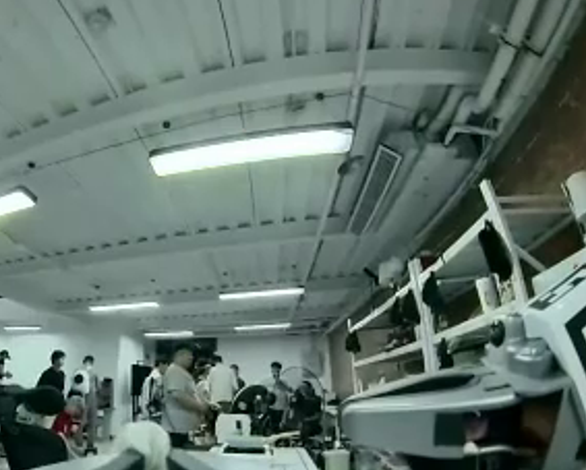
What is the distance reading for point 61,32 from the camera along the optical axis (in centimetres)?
121.3

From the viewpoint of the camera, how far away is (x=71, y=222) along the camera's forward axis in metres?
2.69

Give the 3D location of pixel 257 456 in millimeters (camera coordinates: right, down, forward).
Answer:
(-83, 1021, 1270)

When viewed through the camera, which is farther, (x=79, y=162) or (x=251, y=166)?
(x=251, y=166)

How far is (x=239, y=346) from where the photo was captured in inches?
187.94

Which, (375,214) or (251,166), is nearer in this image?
(251,166)

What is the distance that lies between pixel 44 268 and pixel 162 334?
1962 mm

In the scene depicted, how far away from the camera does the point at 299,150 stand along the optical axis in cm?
194.4

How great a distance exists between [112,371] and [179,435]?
1685mm

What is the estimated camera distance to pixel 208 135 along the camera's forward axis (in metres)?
2.20

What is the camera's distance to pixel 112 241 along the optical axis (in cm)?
320.1

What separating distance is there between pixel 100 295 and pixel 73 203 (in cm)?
182.3

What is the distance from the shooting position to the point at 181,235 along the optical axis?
11.037ft

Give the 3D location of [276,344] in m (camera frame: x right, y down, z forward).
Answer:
(-0.190, 1.726, 4.924)

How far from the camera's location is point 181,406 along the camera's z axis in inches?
96.12

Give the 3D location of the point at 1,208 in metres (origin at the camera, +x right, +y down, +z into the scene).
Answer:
(-2.087, -0.318, 1.648)

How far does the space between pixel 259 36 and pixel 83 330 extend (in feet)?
13.15

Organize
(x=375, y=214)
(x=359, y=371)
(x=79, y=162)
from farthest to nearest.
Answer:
(x=359, y=371) > (x=375, y=214) > (x=79, y=162)

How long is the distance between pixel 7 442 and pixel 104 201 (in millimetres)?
2279

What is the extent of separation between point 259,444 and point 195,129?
1.99 meters

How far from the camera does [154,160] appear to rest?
1742mm

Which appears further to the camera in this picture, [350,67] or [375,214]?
[375,214]

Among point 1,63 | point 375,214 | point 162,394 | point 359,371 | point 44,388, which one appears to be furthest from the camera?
point 359,371
